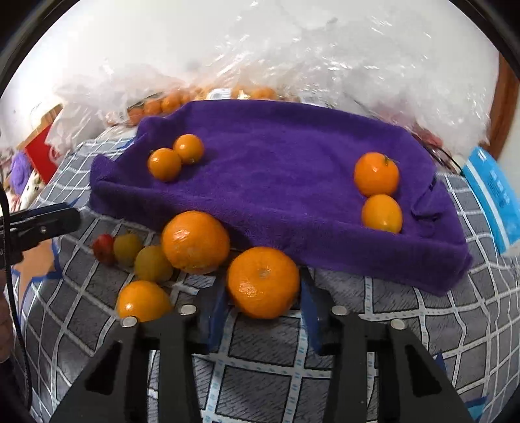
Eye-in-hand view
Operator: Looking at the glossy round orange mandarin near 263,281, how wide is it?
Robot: 3.9 cm
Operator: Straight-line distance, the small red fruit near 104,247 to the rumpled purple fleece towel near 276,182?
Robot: 15.8 cm
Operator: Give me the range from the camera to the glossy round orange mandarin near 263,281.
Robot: 9.6 cm
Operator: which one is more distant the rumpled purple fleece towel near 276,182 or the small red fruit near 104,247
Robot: the rumpled purple fleece towel
